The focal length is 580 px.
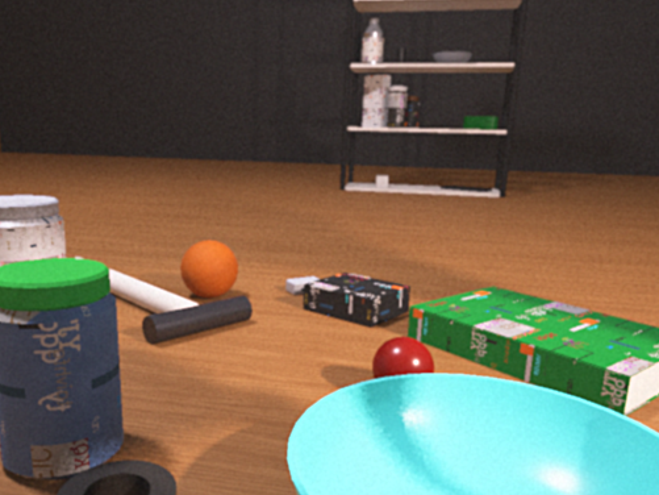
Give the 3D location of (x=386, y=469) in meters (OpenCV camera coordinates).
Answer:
(0.031, 0.122, 0.316)

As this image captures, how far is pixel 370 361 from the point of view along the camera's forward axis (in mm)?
502

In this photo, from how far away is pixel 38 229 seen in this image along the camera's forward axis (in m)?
0.540

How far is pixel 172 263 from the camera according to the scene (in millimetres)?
834

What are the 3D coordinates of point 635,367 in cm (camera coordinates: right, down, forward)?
(22.0, 8.7, 43.2)

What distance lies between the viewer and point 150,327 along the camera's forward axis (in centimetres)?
51.2

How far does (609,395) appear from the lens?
42.7cm

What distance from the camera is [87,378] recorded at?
0.991 ft

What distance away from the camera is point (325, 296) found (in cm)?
61.9

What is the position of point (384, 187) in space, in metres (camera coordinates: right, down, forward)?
(0.188, -0.206, 2.056)

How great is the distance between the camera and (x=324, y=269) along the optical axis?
83.9cm

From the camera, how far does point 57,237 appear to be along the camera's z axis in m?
0.562
